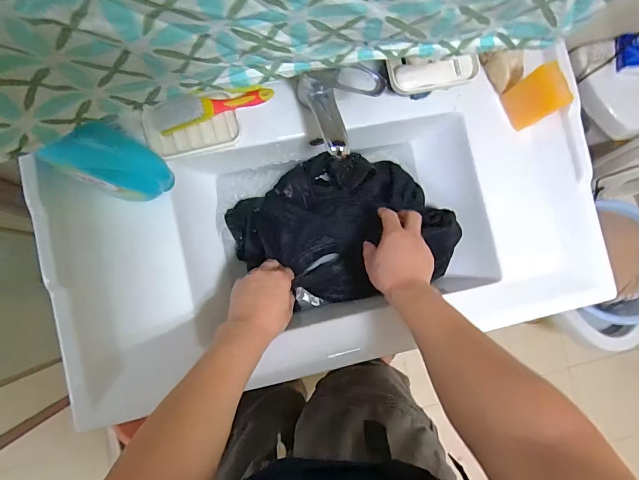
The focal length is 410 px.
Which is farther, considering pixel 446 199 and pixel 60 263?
pixel 446 199

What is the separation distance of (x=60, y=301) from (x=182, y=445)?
314mm

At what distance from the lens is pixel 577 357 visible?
1.502 meters

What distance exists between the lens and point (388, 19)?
27.9 cm

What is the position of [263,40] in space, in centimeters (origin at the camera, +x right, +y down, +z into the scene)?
(-3.9, -13.8, 28.4)

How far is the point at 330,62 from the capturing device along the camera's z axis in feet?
1.089

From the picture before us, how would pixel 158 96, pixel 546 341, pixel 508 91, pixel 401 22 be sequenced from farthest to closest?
pixel 546 341 → pixel 508 91 → pixel 158 96 → pixel 401 22

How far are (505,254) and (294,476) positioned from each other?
51.4 centimetres

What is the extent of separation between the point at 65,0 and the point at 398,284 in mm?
436

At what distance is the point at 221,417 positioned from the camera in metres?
0.398

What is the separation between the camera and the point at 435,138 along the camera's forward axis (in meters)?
0.708

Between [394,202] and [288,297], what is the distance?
0.265 meters

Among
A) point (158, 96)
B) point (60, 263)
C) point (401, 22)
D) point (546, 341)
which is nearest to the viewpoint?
point (401, 22)

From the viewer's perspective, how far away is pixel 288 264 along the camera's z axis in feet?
2.208

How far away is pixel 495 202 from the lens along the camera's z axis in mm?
720

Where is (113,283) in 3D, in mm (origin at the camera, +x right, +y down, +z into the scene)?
(-289, 62, 576)

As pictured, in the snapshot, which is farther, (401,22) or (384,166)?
(384,166)

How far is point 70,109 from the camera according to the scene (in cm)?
30.5

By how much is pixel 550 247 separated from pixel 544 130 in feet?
0.634

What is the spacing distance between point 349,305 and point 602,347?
85.7 cm

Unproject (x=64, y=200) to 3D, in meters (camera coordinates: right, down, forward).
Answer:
(-0.345, -0.053, 0.553)

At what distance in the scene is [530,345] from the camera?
1586mm

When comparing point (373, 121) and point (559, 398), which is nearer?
point (559, 398)
